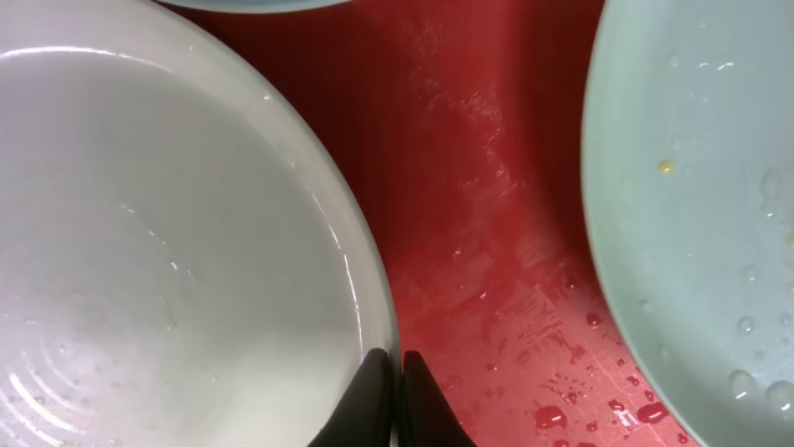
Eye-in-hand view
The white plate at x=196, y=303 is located 6.6 centimetres from the end effector's fingertips.
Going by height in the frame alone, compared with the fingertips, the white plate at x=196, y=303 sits higher.
